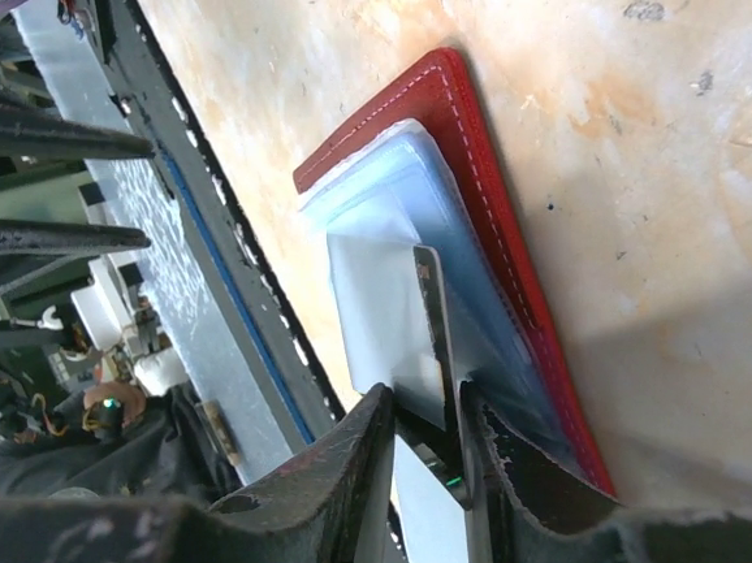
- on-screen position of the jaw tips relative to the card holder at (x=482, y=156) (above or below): below
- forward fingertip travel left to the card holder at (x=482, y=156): 1.3 centimetres
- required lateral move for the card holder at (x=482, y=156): right
